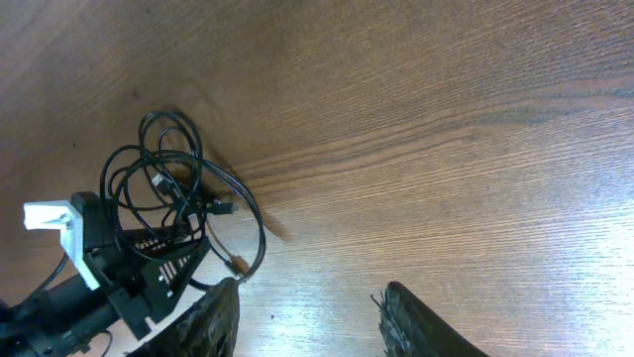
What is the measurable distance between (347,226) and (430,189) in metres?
0.086

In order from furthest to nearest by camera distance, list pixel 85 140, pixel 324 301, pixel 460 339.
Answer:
pixel 85 140
pixel 324 301
pixel 460 339

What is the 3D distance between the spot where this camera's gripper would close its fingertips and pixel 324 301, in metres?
0.271

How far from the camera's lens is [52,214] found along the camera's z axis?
255mm

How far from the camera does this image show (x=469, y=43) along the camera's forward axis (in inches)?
8.71

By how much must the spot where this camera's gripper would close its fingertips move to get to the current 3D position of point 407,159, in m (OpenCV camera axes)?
(0.077, -0.050, 0.168)

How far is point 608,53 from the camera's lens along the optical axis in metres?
0.191

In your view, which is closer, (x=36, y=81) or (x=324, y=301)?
(x=324, y=301)

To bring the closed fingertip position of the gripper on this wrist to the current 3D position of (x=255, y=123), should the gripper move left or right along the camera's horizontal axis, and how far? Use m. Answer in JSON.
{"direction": "left", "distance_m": 0.059}

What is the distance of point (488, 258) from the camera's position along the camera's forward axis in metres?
0.257

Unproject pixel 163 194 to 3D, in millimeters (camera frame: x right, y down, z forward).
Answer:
(-186, 21, 398)

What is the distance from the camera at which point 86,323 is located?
0.266 m

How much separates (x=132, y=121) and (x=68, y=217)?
0.181 m

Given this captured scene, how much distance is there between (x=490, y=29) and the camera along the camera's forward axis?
213 millimetres

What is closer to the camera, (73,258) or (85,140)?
(73,258)

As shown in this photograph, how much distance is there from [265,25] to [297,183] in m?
0.148

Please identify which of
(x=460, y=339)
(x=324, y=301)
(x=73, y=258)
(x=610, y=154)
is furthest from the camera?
(x=324, y=301)

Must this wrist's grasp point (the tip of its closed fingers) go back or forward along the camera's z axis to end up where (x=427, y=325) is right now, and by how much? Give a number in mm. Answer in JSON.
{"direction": "back", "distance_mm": 29}

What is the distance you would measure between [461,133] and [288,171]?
0.519 feet

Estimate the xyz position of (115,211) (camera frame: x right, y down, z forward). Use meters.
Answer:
(-0.178, 0.031, 0.286)

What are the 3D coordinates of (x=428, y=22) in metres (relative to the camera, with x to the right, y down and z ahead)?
(0.082, -0.111, 0.228)

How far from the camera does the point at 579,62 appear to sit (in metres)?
0.199

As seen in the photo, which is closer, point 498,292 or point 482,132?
point 482,132

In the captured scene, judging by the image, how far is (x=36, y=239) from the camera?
63.2 cm

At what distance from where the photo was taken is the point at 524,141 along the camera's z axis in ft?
0.732

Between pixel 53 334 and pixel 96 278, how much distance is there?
0.050 m

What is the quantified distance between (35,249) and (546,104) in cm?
86.7
